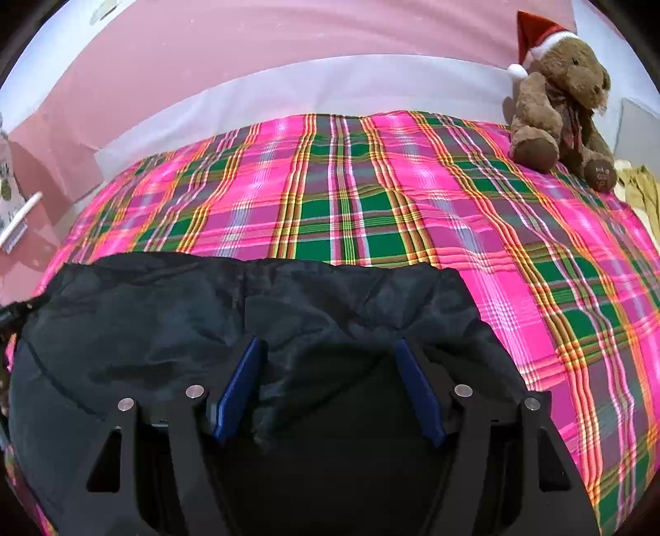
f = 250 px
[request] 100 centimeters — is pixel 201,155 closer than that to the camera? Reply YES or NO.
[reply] YES
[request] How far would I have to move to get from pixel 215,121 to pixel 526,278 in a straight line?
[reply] 76.7 centimeters
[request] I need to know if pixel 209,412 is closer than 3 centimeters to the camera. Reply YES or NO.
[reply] NO
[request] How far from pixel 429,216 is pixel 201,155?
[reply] 52.3 centimeters
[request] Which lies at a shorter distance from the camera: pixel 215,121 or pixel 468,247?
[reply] pixel 468,247
